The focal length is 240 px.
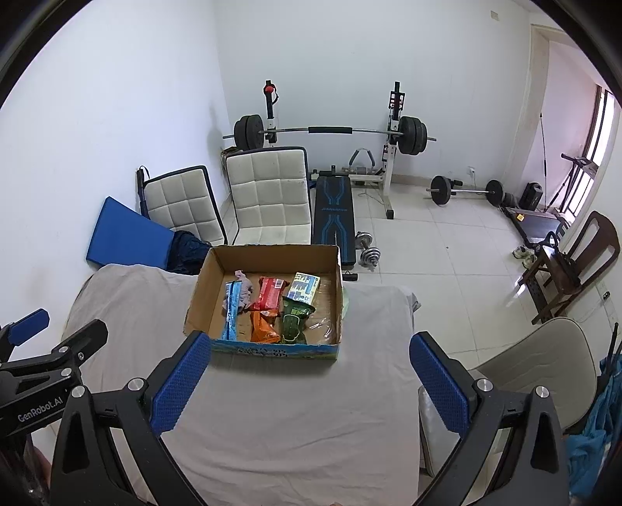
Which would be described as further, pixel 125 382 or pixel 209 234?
pixel 209 234

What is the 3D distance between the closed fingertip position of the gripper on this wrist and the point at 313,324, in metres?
0.433

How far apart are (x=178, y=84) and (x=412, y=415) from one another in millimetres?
1827

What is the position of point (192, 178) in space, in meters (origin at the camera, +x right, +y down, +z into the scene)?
(-0.549, -0.386, 0.955)

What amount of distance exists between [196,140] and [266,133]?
531mm

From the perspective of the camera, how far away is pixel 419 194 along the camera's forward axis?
2.077m

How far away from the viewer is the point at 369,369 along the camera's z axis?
0.475 m

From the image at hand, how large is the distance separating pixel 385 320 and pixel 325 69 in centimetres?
183.8

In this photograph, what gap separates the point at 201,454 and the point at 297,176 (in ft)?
3.512

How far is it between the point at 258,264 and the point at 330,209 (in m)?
1.150

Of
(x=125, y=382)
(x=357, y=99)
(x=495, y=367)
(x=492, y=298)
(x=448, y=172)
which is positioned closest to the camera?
(x=125, y=382)

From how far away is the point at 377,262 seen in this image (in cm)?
149.1

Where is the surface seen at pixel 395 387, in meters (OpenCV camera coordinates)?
(0.178, 0.267, 0.443)

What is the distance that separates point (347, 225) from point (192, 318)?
4.189 feet

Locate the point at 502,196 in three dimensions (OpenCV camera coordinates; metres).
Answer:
(1.949, -0.673, 1.820)

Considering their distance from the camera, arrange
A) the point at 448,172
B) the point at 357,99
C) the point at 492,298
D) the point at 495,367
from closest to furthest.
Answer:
the point at 495,367 → the point at 492,298 → the point at 357,99 → the point at 448,172

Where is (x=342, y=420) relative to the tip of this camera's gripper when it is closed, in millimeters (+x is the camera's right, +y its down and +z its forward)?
(59, 280, 276)

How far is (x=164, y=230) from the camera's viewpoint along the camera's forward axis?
0.997 metres

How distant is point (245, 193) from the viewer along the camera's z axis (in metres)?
1.097

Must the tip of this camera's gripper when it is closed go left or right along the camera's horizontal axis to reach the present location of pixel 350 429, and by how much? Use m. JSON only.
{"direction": "right", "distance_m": 0.075}

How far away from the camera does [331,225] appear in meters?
1.596

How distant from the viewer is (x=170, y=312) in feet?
1.876

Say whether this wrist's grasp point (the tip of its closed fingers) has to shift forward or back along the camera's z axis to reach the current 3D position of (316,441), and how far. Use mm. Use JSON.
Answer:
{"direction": "forward", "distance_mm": 247}

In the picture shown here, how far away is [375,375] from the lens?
0.465m

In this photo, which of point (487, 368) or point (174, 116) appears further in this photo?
point (174, 116)

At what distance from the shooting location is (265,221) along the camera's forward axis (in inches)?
47.56

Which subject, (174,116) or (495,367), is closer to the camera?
(495,367)
